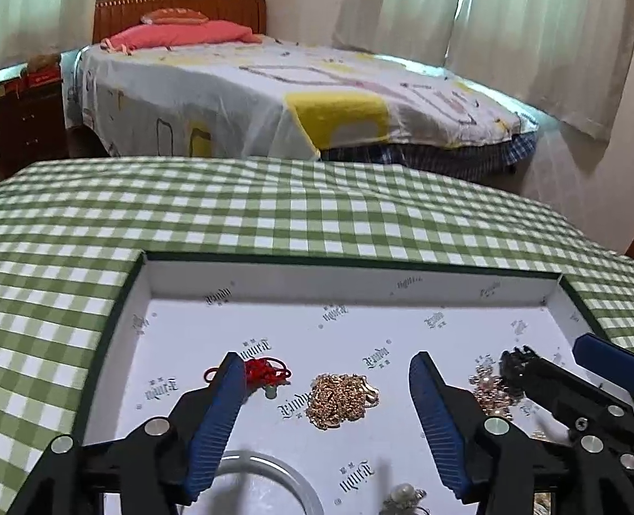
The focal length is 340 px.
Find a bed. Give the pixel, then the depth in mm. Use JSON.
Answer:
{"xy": [306, 99], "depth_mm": 466}

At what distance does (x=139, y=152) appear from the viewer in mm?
864

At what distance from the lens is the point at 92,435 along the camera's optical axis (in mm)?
112

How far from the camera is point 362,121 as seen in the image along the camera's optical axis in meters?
0.534

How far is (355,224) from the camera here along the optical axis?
312 mm

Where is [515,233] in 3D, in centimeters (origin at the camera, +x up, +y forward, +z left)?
(3.0, 34.9, -22.9)

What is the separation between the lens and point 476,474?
0.059 m

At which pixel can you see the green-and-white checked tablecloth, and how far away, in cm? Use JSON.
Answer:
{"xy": [273, 211], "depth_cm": 31.6}

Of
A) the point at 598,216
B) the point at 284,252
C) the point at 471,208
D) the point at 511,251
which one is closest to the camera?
the point at 284,252

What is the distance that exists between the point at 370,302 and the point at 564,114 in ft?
5.223

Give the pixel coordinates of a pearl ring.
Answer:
(405, 506)

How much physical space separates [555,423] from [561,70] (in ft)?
5.283

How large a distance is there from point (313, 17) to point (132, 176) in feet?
7.650

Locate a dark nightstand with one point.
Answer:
(29, 124)

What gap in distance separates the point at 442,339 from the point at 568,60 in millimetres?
1605

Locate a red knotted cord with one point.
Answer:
[267,370]

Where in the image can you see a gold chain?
[341,400]

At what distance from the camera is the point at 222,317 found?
206 mm

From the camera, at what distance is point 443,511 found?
123mm

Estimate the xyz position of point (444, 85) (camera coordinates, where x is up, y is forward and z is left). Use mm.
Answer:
(706, 1200, -510)

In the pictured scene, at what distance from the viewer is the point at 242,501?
0.120 metres

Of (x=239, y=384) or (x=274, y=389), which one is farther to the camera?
(x=274, y=389)
